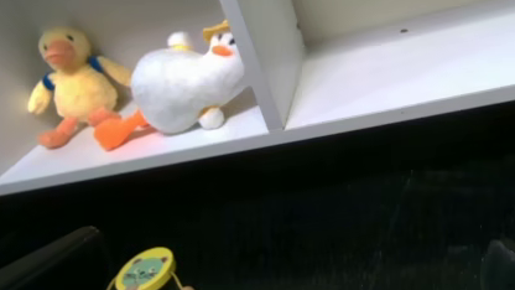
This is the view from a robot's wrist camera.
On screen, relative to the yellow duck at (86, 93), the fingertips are lower.
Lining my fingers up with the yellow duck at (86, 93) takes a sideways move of 24.2 centimetres left.
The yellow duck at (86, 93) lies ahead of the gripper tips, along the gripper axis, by 32.5 centimetres.
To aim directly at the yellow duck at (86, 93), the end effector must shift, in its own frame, down.
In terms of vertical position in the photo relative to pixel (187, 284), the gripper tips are further up.
